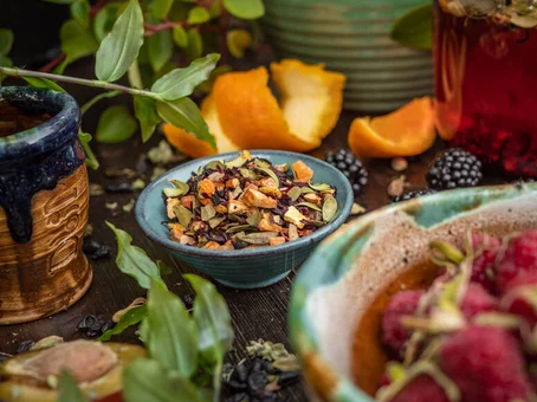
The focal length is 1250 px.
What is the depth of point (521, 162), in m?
0.50
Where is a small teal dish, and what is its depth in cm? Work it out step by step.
Pixel: (244, 259)
Endpoints: (144, 233), (348, 216)
Apparent size = √((348 − 144)² + (233 − 216)²) = 205 px
Real size ≈ 7.0 cm
Depth = focal length × real size ÷ apparent size = 1250 × 7.0 ÷ 205 = 42.7 cm
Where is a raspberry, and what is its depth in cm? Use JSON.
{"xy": [486, 371], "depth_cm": 31.0}
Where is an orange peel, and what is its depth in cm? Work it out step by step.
Pixel: (264, 114)
Endpoints: (167, 135), (342, 90)
Apparent size = √((342 − 167)² + (135 − 90)²) = 181 px
Real size ≈ 7.7 cm
Depth = focal length × real size ÷ apparent size = 1250 × 7.7 ÷ 181 = 53.2 cm
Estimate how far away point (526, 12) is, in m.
0.47
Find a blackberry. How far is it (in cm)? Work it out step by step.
Pixel: (454, 170)
Endpoints: (427, 177), (480, 163)
Apparent size = √((480 − 427)² + (177 − 163)²) = 55 px
Real size ≈ 2.2 cm
Depth = focal length × real size ÷ apparent size = 1250 × 2.2 ÷ 55 = 50.0 cm
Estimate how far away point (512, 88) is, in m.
0.49
